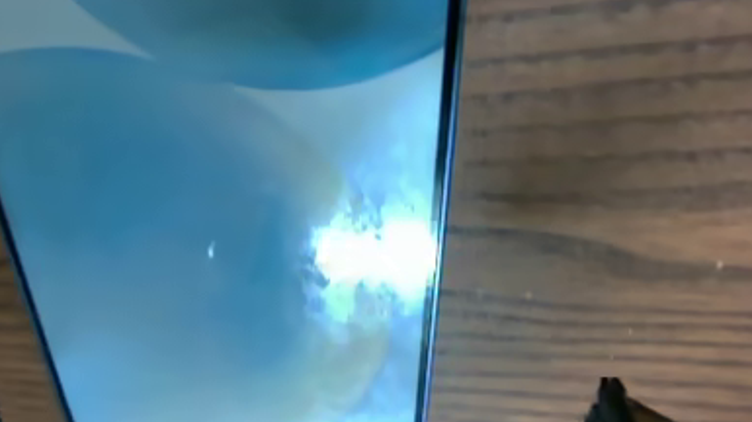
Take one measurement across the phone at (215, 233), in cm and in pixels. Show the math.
Real size ≈ 7.6 cm
Opposite edges: (4, 233), (446, 233)
Apparent size = 446 − 4 = 442 px
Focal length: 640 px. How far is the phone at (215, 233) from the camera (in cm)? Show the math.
Distance from the camera = focal length × real size ÷ apparent size = 640 × 7.6 ÷ 442 = 11.0 cm
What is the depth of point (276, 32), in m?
0.088
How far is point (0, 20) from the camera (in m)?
0.090
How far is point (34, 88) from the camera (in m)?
0.095
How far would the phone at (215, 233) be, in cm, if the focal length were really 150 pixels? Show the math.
Distance from the camera = focal length × real size ÷ apparent size = 150 × 7.6 ÷ 442 = 2.6 cm
